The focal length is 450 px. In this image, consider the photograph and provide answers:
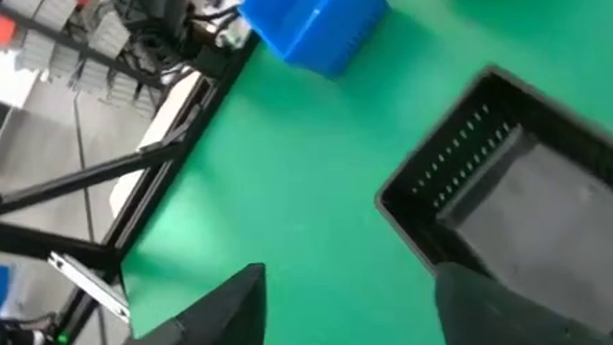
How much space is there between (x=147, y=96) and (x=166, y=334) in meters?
2.869

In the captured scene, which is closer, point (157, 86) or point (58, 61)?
point (58, 61)

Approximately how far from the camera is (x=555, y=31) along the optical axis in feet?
1.047

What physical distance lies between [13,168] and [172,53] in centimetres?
546.8

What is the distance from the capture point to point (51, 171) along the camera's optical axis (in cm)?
409.3

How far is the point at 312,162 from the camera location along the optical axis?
18.09 inches

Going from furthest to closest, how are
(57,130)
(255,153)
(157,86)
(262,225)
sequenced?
(57,130)
(157,86)
(255,153)
(262,225)

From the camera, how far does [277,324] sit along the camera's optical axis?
1.363 feet

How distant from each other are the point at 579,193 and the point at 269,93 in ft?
1.243

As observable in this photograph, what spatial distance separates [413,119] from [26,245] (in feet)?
1.855

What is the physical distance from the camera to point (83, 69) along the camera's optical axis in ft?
8.192

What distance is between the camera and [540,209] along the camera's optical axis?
0.279 meters

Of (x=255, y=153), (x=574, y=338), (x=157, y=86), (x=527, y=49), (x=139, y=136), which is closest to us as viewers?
(x=574, y=338)

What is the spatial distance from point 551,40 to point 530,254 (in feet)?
0.502

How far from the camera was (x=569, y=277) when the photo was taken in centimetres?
25.3

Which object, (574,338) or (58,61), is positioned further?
(58,61)

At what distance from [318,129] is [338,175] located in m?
0.066

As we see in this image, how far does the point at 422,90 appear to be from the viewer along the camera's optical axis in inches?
15.22

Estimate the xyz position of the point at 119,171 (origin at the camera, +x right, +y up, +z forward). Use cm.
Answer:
(-26.3, 0.1, 63.2)

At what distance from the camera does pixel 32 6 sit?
88.29 inches

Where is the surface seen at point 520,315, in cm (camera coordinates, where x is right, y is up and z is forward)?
(3.6, -2.4, 7.4)

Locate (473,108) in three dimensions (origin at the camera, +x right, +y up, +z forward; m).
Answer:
(0.105, 0.039, 0.284)

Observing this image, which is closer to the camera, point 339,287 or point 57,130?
point 339,287
